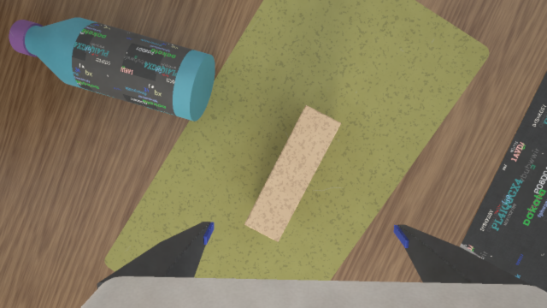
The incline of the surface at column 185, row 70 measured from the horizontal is 18 deg.
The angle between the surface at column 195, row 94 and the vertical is 1 deg.
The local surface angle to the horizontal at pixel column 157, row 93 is 30 deg.
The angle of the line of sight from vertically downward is 6 deg.
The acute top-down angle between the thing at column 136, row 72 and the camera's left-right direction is 16 deg.
